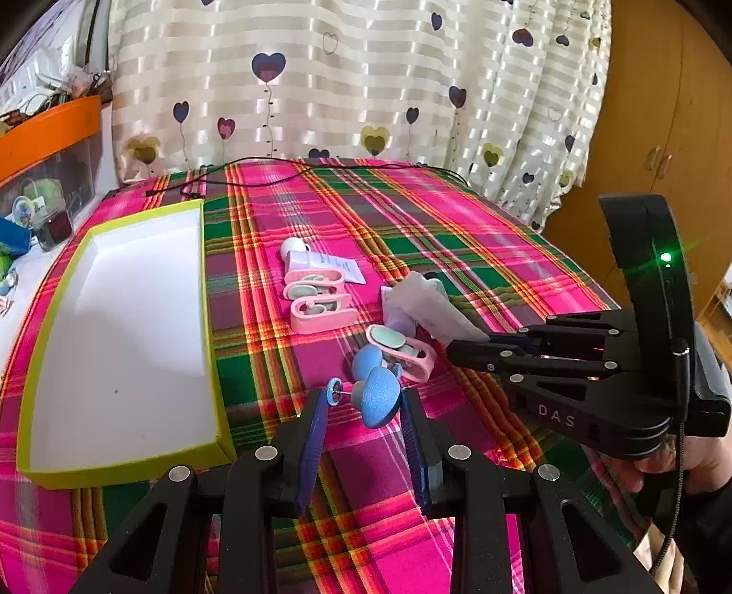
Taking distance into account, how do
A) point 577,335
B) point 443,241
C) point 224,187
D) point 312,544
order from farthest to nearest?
1. point 224,187
2. point 443,241
3. point 577,335
4. point 312,544

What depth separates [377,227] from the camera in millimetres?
354

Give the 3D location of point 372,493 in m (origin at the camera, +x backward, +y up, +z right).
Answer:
(-0.129, -0.101, 0.004)

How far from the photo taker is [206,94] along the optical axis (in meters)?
0.415

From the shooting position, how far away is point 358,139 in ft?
2.019

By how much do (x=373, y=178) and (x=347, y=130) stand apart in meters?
0.175

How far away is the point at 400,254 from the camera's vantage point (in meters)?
0.311

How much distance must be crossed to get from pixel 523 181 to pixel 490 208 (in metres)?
0.514

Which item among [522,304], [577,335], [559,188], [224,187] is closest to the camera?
[577,335]

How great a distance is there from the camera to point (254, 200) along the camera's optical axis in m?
0.370

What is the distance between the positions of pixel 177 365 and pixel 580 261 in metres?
1.245

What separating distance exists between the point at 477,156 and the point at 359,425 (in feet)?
2.800

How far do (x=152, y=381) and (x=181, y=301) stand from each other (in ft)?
0.251

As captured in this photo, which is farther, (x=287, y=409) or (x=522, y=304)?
(x=522, y=304)

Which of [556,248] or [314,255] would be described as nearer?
[314,255]

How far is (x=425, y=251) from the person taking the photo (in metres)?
0.329

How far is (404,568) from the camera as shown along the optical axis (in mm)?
97

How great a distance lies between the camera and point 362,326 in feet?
0.725

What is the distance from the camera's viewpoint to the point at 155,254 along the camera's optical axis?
0.249 meters

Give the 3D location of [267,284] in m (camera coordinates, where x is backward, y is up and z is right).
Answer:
(-0.242, 0.012, -0.083)

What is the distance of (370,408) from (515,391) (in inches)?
2.81

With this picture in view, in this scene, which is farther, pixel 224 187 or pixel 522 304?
pixel 224 187

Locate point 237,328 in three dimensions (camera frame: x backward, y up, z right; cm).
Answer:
(-20.0, -2.2, -9.4)
